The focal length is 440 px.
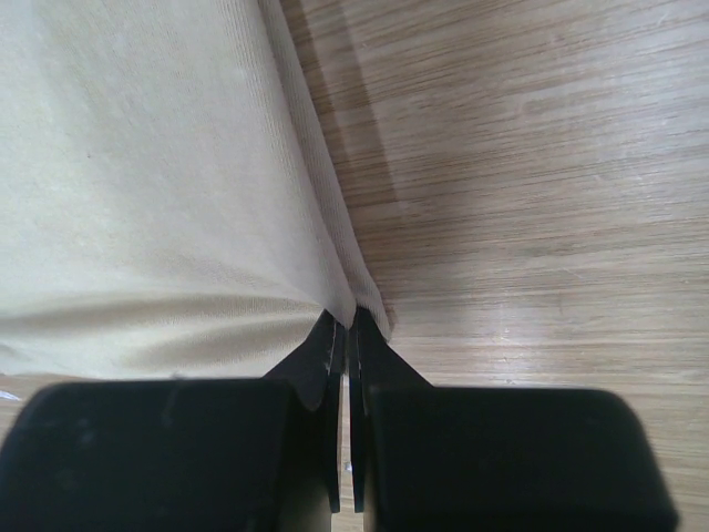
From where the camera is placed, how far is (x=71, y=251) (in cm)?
15.9

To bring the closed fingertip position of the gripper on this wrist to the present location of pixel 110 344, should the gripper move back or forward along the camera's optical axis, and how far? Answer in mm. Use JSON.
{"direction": "forward", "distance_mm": 43}

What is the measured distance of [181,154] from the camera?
0.128 m

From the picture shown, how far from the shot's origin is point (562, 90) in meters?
0.095

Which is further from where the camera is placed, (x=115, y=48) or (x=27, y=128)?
(x=27, y=128)

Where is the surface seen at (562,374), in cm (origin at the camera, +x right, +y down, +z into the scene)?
(6.8, 3.6, 14.3)

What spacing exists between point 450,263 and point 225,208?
0.232 feet

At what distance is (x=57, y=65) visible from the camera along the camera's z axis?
0.394 ft

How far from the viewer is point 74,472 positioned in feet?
0.100

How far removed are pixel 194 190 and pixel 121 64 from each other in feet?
0.125

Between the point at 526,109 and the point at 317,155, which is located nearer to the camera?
the point at 526,109

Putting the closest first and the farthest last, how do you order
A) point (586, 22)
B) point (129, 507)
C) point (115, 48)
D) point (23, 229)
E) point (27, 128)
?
point (129, 507)
point (586, 22)
point (115, 48)
point (27, 128)
point (23, 229)

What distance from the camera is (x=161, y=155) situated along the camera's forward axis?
5.08 inches

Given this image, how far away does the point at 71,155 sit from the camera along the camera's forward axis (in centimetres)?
13.6

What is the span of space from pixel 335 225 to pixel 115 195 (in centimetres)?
7.3

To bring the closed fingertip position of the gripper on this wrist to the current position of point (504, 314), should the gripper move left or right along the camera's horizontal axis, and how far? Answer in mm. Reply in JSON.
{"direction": "right", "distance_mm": 49}

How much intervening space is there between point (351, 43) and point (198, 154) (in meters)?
0.055

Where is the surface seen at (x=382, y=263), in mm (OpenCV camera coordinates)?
(8, -1, 137)

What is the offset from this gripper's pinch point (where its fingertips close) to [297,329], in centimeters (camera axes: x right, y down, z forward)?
(-1.9, 0.5, 0.8)

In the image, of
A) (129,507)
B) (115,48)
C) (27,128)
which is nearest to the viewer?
(129,507)

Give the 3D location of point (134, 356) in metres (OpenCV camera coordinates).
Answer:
(-0.100, 0.041, 0.195)

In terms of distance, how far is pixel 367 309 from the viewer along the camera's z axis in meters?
0.143

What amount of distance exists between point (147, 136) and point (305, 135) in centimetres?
4.9

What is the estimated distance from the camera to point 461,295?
136mm

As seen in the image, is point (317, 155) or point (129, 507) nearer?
point (129, 507)

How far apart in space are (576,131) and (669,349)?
0.244 feet

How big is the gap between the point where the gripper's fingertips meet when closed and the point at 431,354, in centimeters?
3.3
